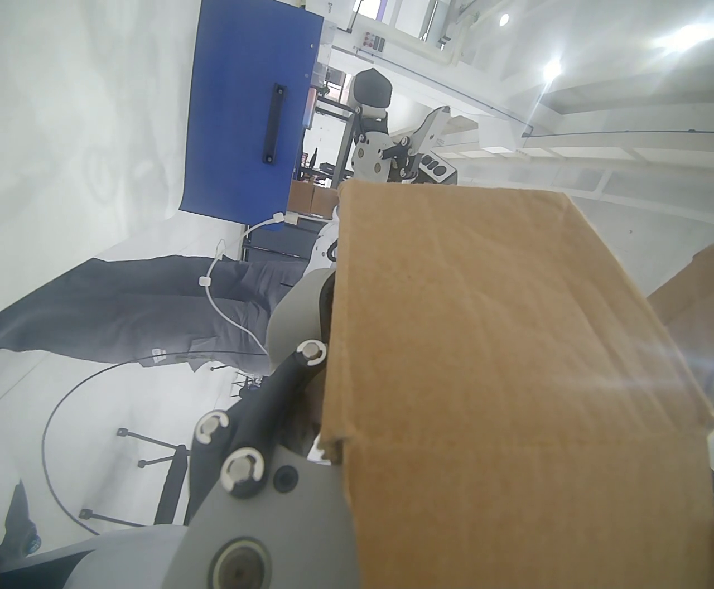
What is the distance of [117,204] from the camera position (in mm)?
292

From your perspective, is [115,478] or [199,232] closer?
[115,478]

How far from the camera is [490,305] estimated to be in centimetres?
7.4

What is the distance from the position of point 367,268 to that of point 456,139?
8.229 metres

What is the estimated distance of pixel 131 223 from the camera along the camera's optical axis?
326 millimetres

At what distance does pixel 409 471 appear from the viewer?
53mm

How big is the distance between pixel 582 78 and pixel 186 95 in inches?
265.05

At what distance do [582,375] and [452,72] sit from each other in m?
7.375

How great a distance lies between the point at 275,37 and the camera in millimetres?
441

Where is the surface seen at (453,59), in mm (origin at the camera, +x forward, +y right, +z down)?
(5254, 2212, -4862)

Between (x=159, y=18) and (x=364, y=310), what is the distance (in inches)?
17.31

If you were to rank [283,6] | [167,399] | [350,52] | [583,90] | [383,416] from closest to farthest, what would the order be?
1. [383,416]
2. [283,6]
3. [167,399]
4. [583,90]
5. [350,52]

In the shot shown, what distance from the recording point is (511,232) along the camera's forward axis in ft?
0.299

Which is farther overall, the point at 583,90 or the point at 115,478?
the point at 583,90

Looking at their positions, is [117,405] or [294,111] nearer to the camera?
[294,111]

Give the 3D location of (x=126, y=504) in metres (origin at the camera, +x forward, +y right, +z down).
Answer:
(1.798, -1.613, 1.542)

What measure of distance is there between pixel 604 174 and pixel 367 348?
6716 millimetres

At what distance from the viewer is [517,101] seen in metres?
5.463

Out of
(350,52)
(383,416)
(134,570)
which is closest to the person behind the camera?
(383,416)

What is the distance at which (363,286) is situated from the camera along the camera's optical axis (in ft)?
0.249

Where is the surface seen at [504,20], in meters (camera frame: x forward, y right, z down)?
(4.721, 3.082, -5.354)

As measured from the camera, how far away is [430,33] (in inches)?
211.13

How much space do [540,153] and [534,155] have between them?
19.6cm
